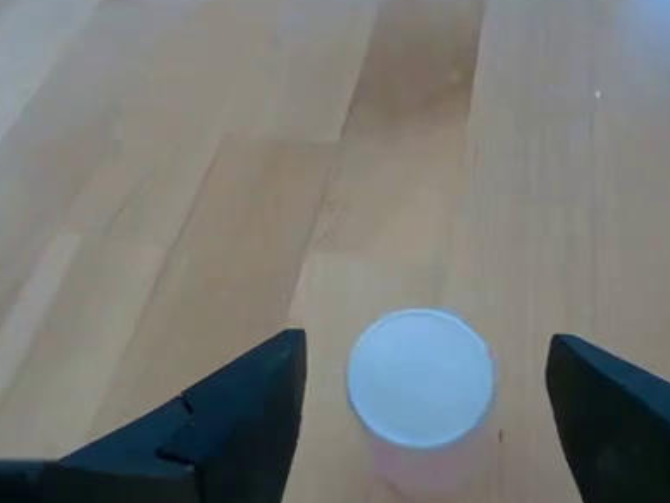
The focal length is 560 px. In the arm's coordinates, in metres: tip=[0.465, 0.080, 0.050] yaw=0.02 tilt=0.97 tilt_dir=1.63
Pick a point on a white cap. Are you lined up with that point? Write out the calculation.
White cap: at (421, 378)
Where the gripper would land if it went straight down: (430, 358)
Error right in the picture ≈ -0.002 m
Error up in the picture ≈ -0.007 m
Picture right, in the arm's axes = (cos(yaw), sin(yaw)) = (cos(0.02), sin(0.02)) = (1.000, 0.020)
Picture up, in the arm's axes = (-sin(yaw), cos(yaw)) = (-0.020, 1.000)
Move = error right × picture right + error up × picture up = -0.002 × (1.000, 0.020) + (-0.007) × (-0.020, 1.000) = (-0.002, -0.007) m
Goal = tip + move = (0.465, 0.080) + (-0.002, -0.007) = (0.463, 0.073) m
Length of the move = √((-0.002)² + (-0.007)²) = 0.007 m
Lined up (within 0.02 m)? 0.007 < 0.02, so yes
